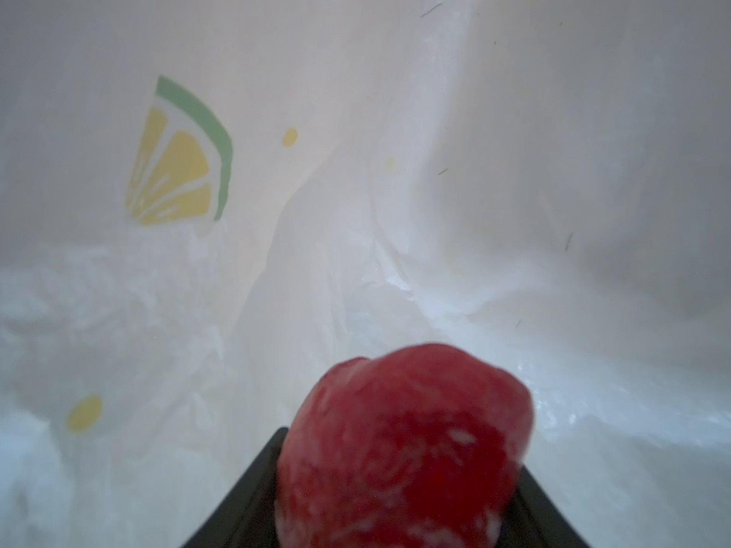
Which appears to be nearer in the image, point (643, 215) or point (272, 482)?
point (272, 482)

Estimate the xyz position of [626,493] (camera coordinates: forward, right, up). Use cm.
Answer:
(12.0, 10.6, -8.3)

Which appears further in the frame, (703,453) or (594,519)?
(594,519)

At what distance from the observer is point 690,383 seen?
0.097 metres

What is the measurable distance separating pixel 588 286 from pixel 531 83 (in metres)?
0.086

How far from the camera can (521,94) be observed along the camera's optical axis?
13.3 centimetres

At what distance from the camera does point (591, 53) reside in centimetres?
10.9

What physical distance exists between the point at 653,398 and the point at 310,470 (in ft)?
0.407

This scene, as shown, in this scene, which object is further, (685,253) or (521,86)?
(521,86)

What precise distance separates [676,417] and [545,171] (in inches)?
3.91

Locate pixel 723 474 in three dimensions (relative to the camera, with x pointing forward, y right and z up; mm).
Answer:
(94, 117, -61)

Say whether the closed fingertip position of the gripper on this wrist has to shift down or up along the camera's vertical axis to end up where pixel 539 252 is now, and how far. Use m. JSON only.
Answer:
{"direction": "up", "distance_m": 0.058}

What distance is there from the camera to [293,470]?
0.073 meters

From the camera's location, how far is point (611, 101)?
106mm

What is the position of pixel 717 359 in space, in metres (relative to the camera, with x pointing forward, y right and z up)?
(0.091, 0.112, -0.025)

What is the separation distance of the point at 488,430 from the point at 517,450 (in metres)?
0.016

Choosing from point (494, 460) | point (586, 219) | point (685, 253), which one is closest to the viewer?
point (494, 460)

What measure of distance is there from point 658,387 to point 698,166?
72mm

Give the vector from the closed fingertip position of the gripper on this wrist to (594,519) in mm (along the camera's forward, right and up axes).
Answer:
(35, 95, -53)

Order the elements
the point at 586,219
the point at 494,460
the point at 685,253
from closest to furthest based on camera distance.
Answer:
the point at 494,460
the point at 685,253
the point at 586,219

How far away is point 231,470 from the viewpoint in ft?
0.732

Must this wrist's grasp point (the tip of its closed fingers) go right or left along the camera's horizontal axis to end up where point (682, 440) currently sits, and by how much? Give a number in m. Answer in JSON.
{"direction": "right", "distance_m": 0.106}

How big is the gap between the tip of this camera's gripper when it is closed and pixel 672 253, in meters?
0.112

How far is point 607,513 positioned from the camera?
4.95 inches

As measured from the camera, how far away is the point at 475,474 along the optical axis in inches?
2.64

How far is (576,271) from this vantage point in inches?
4.95
